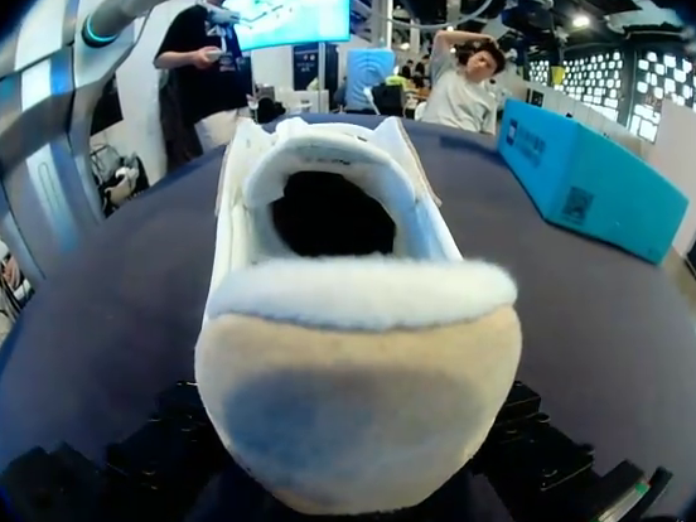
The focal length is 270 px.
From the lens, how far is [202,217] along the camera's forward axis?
27.3cm

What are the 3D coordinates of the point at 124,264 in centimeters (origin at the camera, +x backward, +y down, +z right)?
(-21.1, 0.0, -24.2)

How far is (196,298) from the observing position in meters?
0.179

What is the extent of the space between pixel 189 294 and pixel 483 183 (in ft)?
1.310

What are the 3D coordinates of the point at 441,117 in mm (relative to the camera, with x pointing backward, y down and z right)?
(-1221, -778, 501)

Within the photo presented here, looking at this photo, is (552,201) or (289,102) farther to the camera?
(289,102)

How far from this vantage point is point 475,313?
50mm

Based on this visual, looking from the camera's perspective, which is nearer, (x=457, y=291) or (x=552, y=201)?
(x=457, y=291)

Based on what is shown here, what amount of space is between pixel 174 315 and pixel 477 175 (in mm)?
439

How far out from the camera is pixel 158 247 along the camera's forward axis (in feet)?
0.759

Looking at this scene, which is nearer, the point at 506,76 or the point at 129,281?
the point at 129,281

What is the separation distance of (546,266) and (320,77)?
475.3 cm

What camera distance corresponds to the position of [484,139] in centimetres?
62.6

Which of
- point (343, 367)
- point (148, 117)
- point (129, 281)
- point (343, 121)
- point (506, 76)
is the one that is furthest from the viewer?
point (506, 76)

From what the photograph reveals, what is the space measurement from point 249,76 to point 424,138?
2.842m

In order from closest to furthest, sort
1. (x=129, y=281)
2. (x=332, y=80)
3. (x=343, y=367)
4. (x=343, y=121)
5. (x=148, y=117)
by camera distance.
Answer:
(x=343, y=367), (x=129, y=281), (x=343, y=121), (x=148, y=117), (x=332, y=80)

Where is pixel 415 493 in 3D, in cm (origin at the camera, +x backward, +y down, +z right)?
(-4.9, 6.2, 1.8)

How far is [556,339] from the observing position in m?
0.145

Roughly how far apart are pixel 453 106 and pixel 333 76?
11.594 feet

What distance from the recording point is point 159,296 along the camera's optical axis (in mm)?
178

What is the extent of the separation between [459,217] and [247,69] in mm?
3168

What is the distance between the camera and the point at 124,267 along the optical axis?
0.676 feet

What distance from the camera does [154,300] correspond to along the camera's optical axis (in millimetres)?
174
